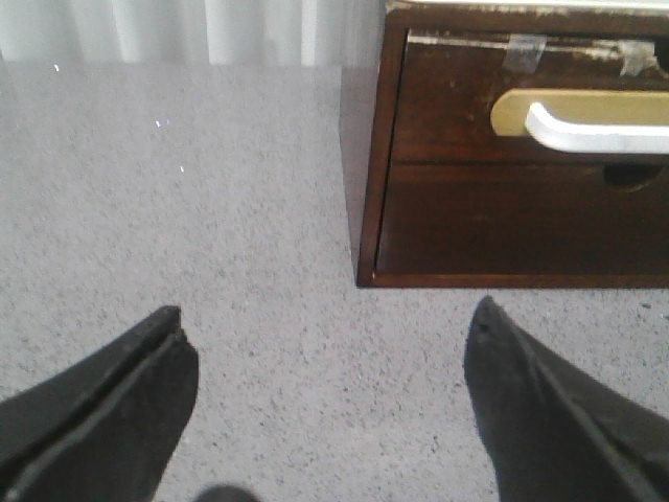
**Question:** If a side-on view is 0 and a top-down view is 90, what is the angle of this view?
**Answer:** 42 deg.

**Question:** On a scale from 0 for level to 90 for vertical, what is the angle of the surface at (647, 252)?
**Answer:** 90 deg.

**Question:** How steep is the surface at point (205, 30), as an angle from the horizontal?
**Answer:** 87 deg.

